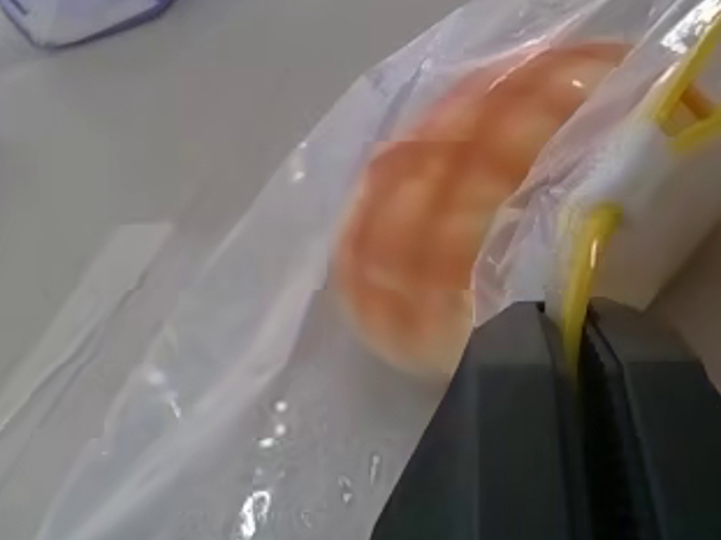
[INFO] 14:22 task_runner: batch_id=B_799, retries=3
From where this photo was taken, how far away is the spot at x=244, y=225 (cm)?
The depth is 28.9 cm.
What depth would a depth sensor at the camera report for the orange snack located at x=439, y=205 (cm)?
It's 19.1 cm away.
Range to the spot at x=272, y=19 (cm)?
I'd estimate 40.2 cm.
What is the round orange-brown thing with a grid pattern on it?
It looks like a waffle or a similar baked snack, possibly a toy one.
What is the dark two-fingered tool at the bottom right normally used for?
It is a gripper, used for grasping and picking things up.
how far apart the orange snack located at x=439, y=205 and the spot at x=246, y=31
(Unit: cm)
About 24.3 cm.
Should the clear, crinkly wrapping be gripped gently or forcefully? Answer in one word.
Gently
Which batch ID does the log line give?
The log line gives the batch ID as B_799.
